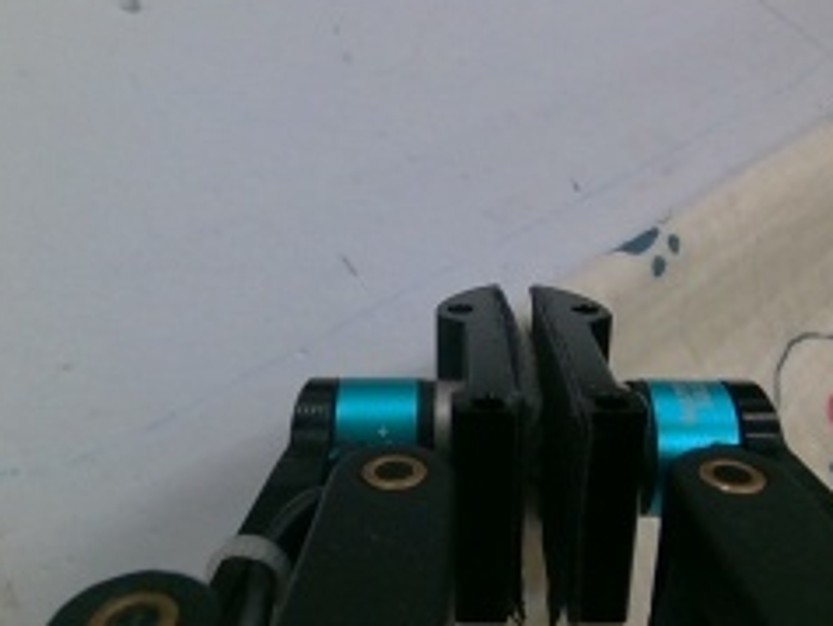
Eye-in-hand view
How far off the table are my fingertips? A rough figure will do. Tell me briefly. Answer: The tool tip's height over the table is 38mm.
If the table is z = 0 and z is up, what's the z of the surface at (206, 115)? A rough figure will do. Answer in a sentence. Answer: Relative to the table, the height of the surface at (206, 115) is 0mm.
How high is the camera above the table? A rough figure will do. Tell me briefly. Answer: The camera is 132mm above the table.
